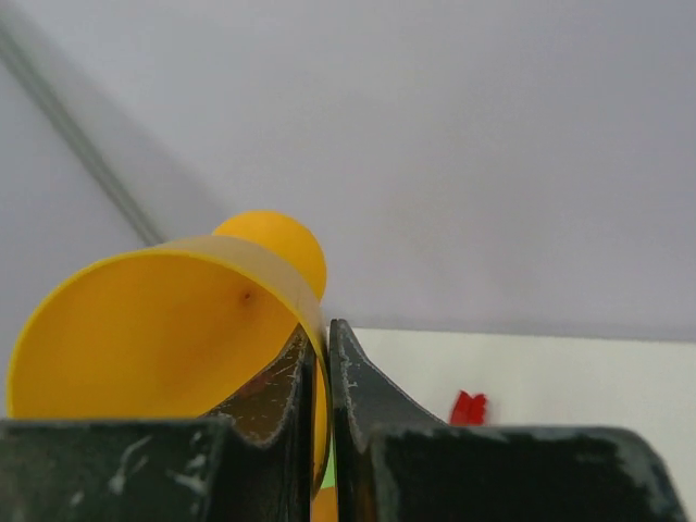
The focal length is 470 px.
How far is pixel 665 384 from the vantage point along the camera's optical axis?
630 mm

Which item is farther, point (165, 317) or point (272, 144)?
point (272, 144)

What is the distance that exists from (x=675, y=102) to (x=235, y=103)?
1.778ft

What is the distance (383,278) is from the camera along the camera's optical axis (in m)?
0.821

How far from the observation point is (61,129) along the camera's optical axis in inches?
32.32

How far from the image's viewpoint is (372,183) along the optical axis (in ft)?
2.274

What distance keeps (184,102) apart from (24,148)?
1.009 ft

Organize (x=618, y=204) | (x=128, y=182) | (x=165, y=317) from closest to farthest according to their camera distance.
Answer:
(x=165, y=317)
(x=618, y=204)
(x=128, y=182)

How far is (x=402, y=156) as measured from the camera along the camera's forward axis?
2.113 ft

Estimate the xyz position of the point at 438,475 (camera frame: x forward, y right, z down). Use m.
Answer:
(0.032, 0.006, 0.015)

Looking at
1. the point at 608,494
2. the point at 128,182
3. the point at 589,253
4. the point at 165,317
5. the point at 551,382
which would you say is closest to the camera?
the point at 608,494

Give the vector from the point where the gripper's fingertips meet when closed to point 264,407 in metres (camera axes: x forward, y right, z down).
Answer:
(-0.069, -0.007, 0.004)

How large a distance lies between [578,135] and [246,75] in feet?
1.411

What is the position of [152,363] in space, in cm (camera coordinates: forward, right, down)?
(16.4, -6.9, 3.6)

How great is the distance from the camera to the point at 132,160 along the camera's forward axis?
84.7cm

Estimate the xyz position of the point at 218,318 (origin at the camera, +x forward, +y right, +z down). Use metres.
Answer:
(0.190, -0.053, 0.023)

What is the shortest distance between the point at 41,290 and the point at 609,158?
882 mm

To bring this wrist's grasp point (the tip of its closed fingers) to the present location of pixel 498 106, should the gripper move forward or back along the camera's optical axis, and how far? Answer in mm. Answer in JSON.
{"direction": "forward", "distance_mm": 404}

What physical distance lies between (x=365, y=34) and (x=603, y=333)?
1.824 feet

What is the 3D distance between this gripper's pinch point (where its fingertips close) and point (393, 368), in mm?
695

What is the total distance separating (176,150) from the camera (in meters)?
0.789

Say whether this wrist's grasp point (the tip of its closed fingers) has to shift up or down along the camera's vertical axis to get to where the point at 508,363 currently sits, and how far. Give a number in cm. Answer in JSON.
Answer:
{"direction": "down", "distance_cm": 14.1}

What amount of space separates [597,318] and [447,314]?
23.2 cm

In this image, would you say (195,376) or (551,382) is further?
(551,382)

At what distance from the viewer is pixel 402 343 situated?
0.855 metres

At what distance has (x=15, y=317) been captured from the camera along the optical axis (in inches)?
29.62

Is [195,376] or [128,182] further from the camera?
[128,182]
